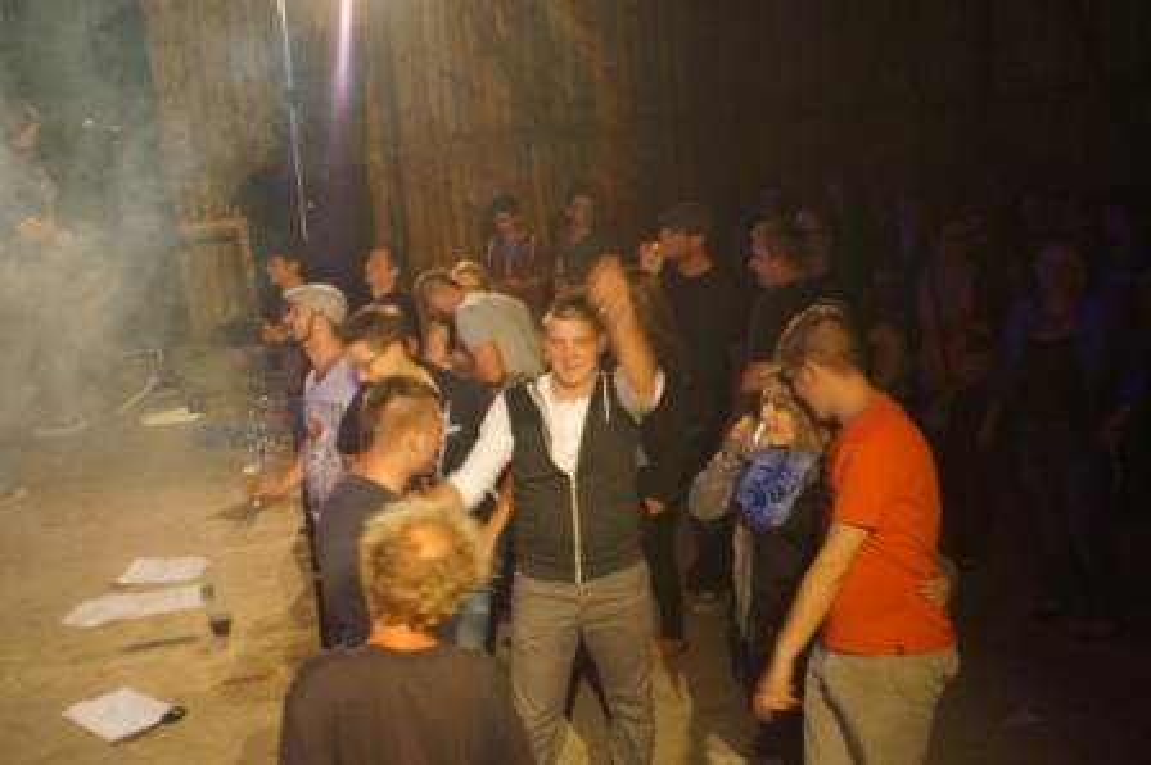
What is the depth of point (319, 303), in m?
4.74
